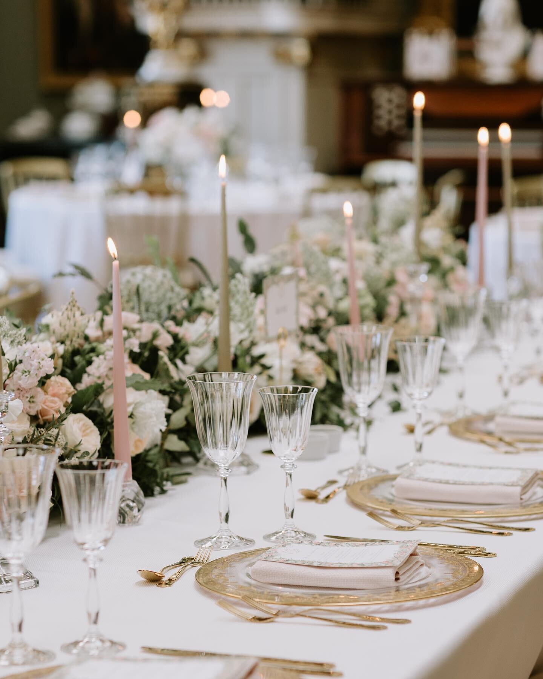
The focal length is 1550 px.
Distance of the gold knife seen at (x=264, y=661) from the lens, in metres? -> I'd estimate 1.480 m.
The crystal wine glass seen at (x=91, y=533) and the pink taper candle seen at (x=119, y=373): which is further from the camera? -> The more distant is the pink taper candle.
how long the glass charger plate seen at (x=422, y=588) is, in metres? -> Roughly 0.300 m at its longest.
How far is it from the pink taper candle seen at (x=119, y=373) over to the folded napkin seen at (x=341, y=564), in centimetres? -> Approximately 38.6 cm.
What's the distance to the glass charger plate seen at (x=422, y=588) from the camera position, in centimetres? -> It's about 163.2 cm away.
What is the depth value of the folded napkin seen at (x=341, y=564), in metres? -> Roughly 1.636 m from the viewpoint.
